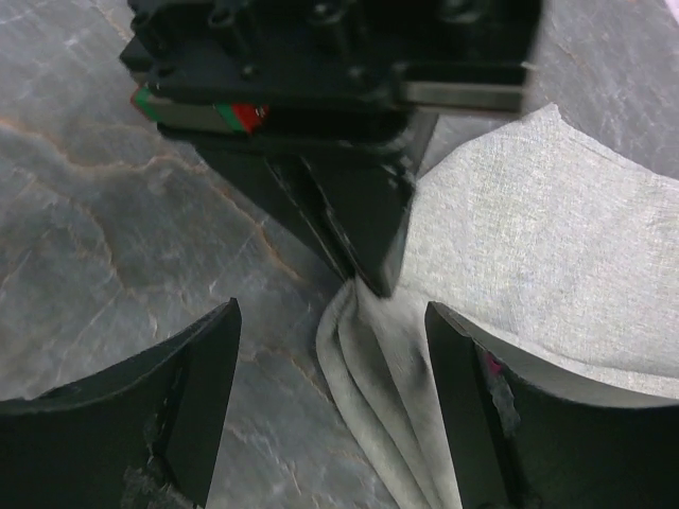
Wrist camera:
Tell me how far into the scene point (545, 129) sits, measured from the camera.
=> That's 28.1 cm.
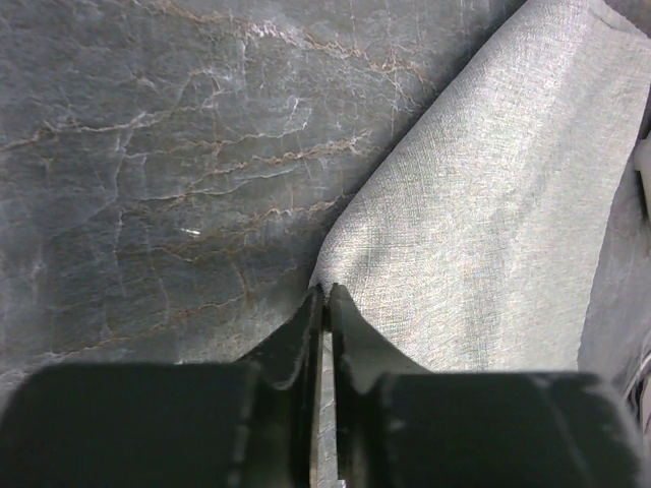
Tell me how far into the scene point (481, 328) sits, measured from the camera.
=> That's 24.0 cm.
